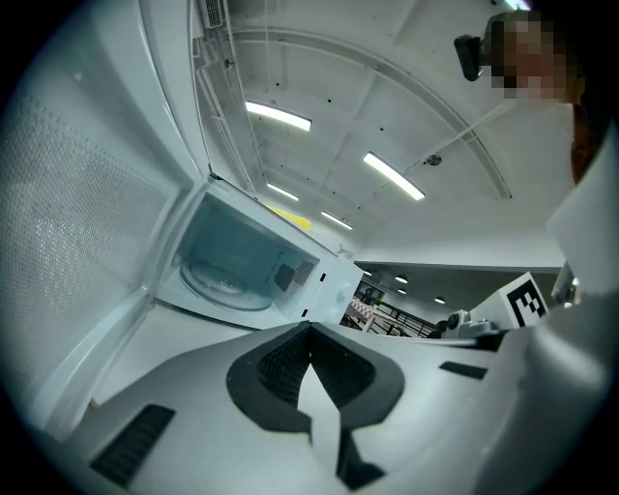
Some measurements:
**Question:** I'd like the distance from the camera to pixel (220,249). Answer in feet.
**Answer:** 1.4 feet

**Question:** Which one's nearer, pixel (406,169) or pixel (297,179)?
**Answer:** Pixel (406,169)

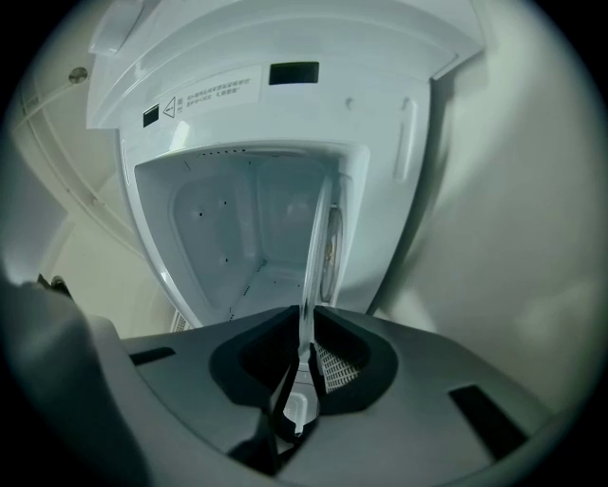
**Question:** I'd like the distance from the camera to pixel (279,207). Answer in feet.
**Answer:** 1.1 feet

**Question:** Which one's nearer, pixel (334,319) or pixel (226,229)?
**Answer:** Pixel (334,319)

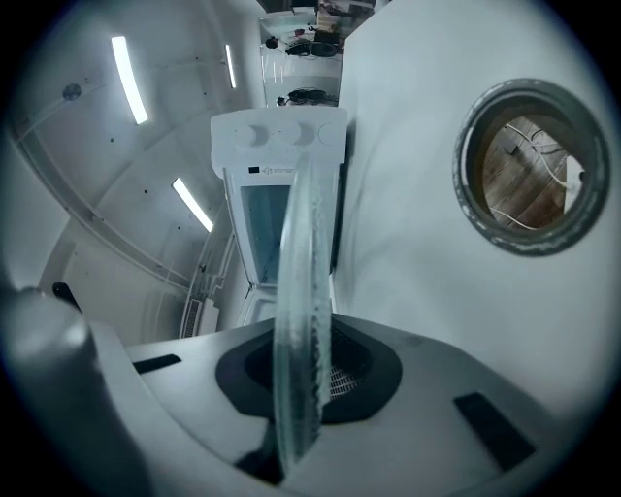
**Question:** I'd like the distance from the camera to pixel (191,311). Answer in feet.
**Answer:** 7.0 feet

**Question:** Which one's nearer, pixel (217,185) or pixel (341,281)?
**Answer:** Pixel (341,281)

